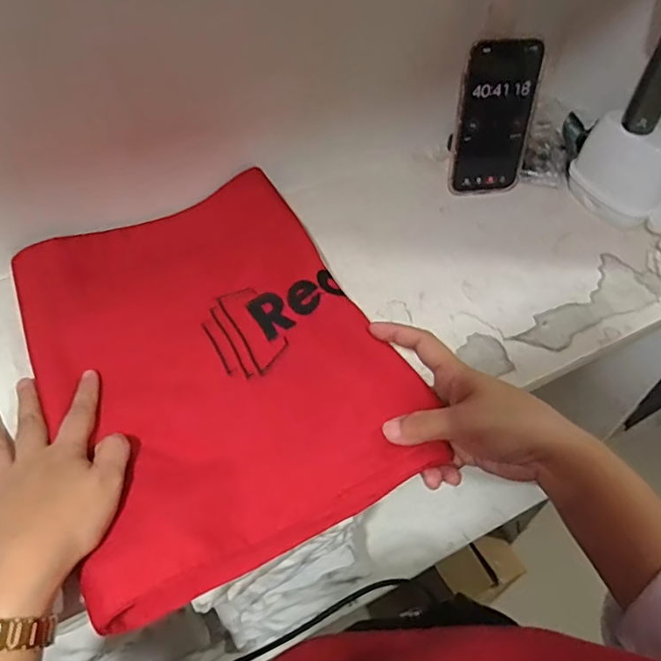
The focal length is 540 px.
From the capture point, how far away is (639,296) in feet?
1.650

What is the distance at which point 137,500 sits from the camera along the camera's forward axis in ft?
1.145

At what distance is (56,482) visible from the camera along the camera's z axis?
0.326 metres

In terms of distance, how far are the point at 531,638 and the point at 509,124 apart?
1.497 feet

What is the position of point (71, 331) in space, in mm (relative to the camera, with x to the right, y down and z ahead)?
(-210, 1, 439)

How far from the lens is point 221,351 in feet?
1.416

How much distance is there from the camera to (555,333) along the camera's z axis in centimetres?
47.1

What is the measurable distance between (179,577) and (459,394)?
0.675 feet

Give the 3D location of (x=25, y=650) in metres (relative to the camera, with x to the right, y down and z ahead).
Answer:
(-0.156, 0.164, 0.275)

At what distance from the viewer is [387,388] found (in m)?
0.388

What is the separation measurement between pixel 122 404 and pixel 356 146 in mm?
379

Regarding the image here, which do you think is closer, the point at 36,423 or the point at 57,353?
the point at 36,423

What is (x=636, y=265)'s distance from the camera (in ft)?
1.718

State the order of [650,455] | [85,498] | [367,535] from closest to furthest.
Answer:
1. [85,498]
2. [367,535]
3. [650,455]

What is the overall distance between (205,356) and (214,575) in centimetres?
16.9

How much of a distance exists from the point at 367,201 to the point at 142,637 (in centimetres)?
52.5

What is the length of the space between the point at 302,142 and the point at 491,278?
24.5 centimetres

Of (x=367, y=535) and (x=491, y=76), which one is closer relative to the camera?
(x=491, y=76)

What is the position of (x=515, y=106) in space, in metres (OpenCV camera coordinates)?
(0.181, -0.220, 0.532)

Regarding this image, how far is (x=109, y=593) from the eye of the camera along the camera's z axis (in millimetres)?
307

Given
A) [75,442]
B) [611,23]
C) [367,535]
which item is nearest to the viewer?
[75,442]

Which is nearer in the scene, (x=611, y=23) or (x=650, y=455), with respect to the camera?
(x=611, y=23)

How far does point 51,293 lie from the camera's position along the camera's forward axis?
458 mm
